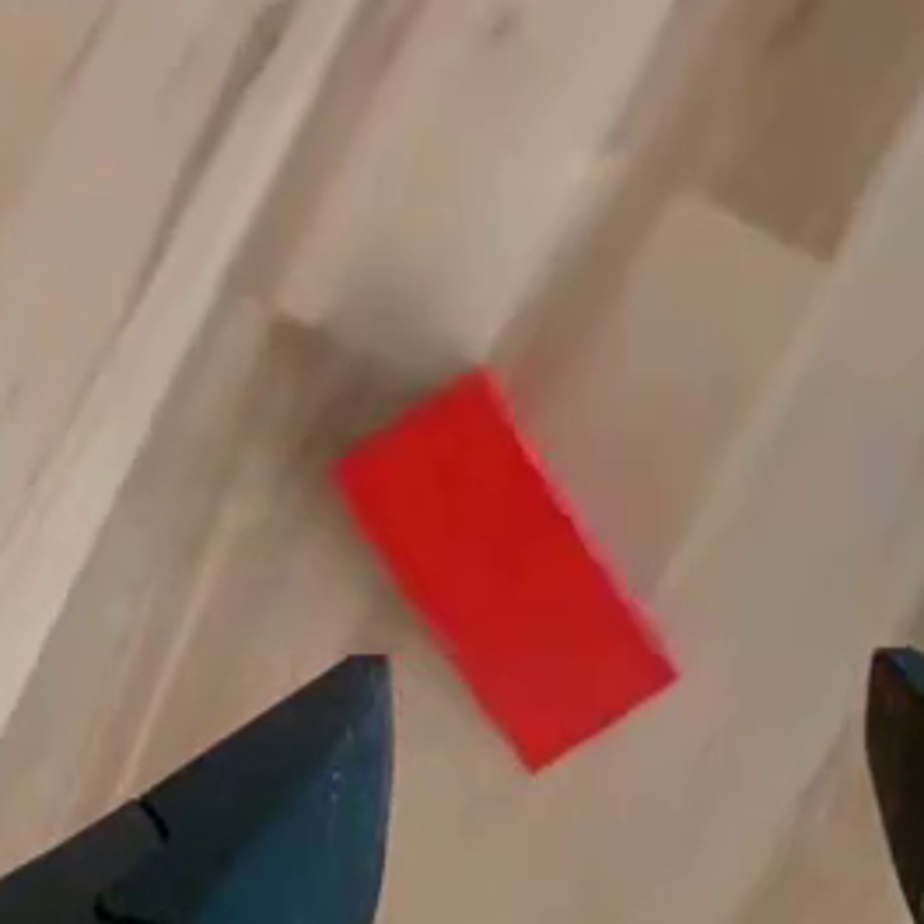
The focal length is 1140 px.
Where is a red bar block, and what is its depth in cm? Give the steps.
Pixel: (456, 502)
Edge pixels: (404, 419), (603, 728)
Apparent size = sqrt((603 - 404)**2 + (728 - 419)**2) = 368 px
Actual size ~ 6.1 cm
Distance from the camera = focal length * actual size / apparent size = 1140 * 6.1 / 368 = 18.9 cm
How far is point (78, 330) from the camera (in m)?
0.18
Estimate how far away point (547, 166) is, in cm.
18.3
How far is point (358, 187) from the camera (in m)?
0.18
